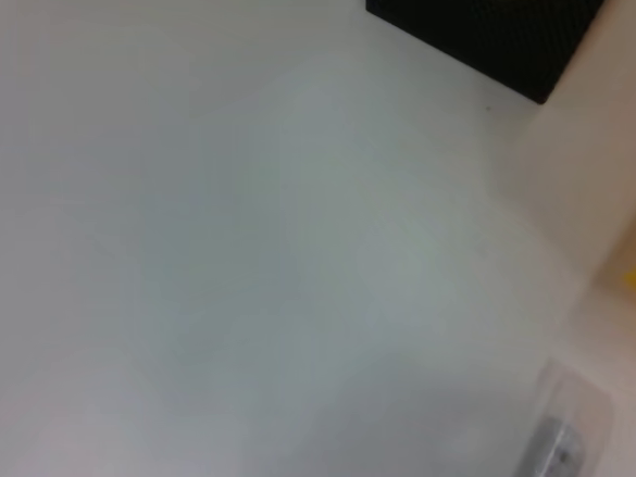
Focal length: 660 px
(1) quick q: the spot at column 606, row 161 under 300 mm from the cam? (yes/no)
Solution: yes
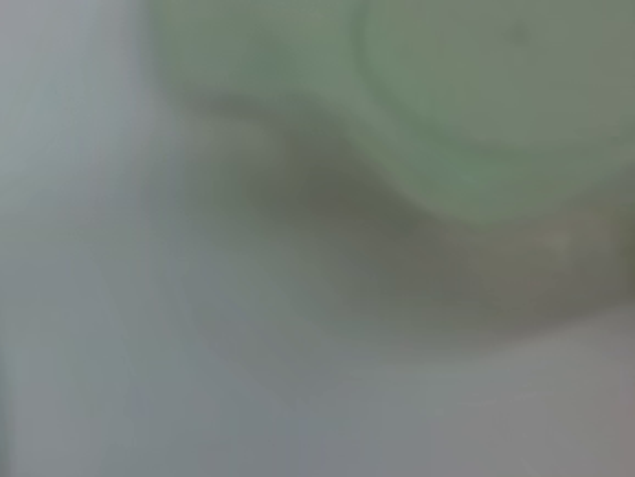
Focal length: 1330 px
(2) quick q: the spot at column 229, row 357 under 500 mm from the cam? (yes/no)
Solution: yes
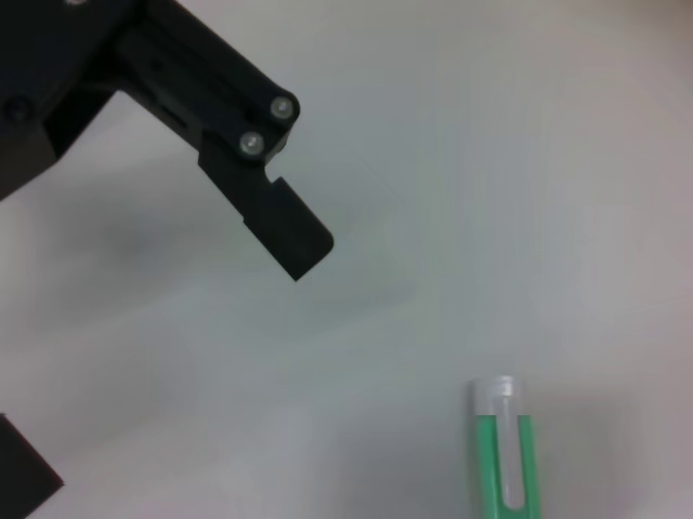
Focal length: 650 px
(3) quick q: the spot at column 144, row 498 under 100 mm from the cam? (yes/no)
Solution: no
